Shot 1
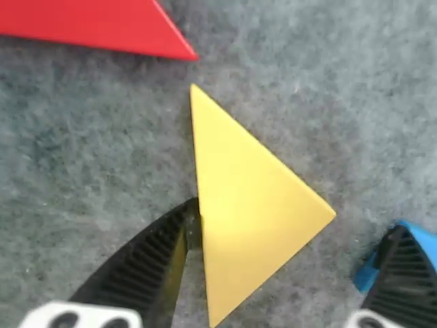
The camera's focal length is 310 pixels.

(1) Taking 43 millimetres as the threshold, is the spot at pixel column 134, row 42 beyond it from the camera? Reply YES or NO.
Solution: YES
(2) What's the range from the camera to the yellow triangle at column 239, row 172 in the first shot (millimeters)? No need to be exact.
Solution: 107 millimetres
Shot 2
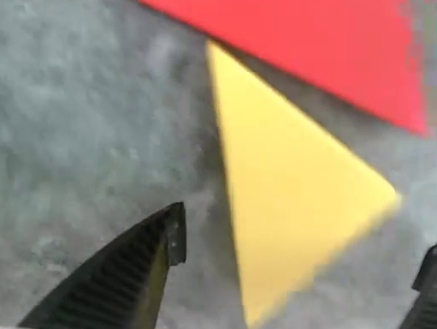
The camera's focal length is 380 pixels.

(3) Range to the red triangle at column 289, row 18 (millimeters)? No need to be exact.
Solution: 106 millimetres
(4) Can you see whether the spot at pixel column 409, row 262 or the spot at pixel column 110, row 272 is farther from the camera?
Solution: the spot at pixel column 409, row 262
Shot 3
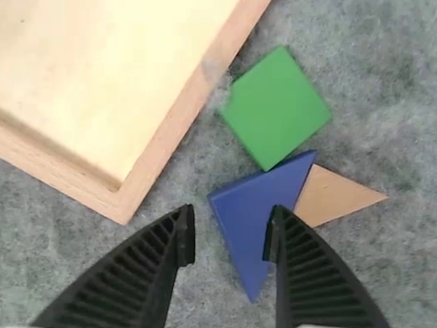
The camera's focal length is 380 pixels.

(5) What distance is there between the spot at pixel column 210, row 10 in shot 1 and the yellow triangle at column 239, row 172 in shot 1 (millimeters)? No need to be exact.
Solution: 52 millimetres
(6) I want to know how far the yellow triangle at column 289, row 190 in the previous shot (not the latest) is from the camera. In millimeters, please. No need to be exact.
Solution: 119 millimetres
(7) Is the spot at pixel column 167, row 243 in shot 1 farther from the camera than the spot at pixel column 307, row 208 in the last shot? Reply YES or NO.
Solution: NO
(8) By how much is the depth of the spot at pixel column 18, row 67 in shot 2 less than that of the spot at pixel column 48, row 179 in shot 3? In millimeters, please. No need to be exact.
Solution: 30 millimetres
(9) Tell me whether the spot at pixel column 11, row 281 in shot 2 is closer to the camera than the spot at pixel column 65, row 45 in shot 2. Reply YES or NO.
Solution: NO
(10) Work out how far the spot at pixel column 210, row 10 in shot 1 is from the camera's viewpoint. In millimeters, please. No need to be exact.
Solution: 96 millimetres
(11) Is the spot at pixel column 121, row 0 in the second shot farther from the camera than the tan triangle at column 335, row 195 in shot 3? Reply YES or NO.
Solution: NO
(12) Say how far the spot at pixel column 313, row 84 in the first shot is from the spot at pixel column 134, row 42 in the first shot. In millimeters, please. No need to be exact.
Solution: 60 millimetres
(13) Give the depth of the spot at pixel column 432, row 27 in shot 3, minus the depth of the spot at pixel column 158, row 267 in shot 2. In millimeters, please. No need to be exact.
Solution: 52 millimetres
